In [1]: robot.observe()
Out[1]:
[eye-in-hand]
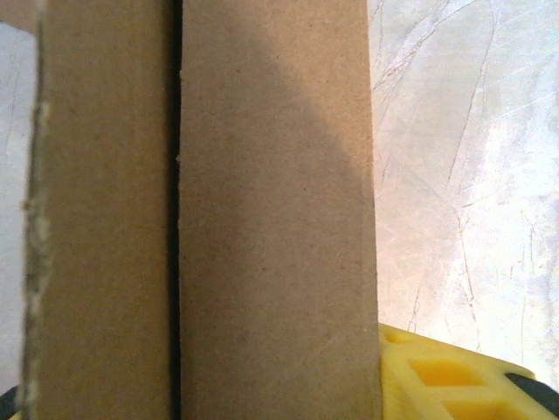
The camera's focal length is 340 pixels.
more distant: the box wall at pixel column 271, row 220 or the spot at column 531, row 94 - the spot at column 531, row 94
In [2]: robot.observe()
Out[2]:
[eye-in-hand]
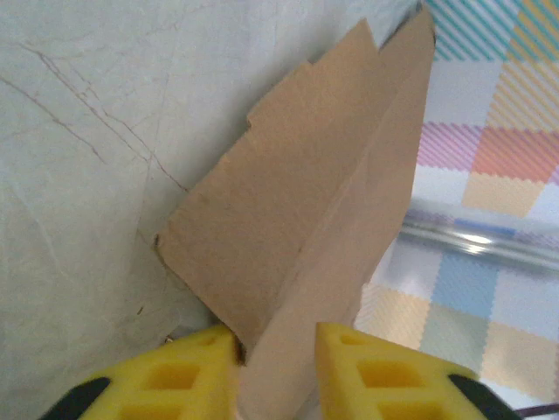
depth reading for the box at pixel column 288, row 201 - 4 in
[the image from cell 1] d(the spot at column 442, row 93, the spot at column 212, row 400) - 8 in
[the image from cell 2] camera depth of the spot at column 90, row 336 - 3 in
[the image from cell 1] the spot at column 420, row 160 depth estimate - 8 in
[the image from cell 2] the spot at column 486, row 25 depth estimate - 12 in
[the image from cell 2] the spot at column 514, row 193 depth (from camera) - 19 in
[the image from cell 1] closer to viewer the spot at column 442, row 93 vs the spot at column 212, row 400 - the spot at column 212, row 400
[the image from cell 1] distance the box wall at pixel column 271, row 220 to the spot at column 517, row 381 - 2 in
